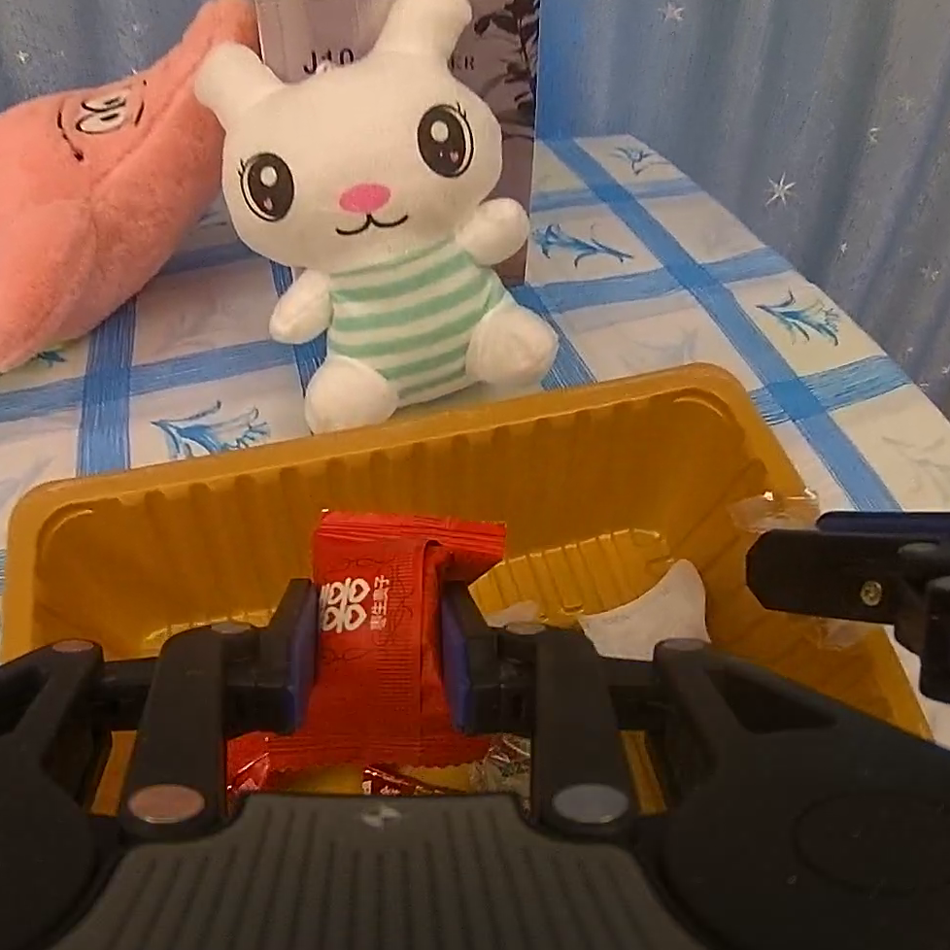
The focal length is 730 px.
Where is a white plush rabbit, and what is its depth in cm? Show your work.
Position in the image: (390, 234)
Edge pixels: (242, 241), (502, 172)
Span in pixels = √((502 − 242)² + (241 − 172)²) = 269 px
Real span ≈ 11.7 cm
Distance from the camera = focal length × real span ÷ span in pixels = 730 × 11.7 ÷ 269 = 31.8 cm
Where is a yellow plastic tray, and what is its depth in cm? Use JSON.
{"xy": [380, 467], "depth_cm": 24.6}
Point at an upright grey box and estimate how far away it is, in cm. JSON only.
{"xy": [496, 59], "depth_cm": 31.9}
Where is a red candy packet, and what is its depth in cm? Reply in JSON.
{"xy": [390, 632], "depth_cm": 14.0}
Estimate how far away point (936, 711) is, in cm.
22.2
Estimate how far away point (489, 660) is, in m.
0.103
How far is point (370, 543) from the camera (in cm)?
14.8
